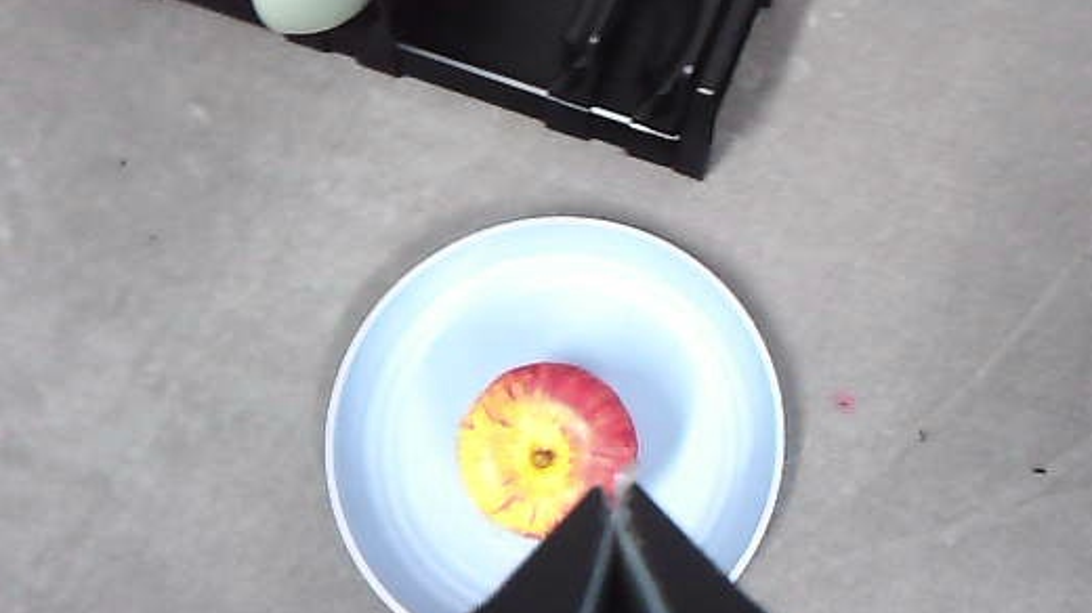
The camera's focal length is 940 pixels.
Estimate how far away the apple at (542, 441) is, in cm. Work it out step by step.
Physical size ≈ 6.9 cm
Edges: (468, 491), (615, 394)
Apparent size = √((615 − 468)² + (491 − 394)²) = 176 px
Depth = focal length × physical size / apparent size = 940 × 6.9 / 176 = 36.9 cm
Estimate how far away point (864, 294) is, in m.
0.451
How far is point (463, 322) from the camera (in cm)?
44.9
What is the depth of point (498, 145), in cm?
47.8
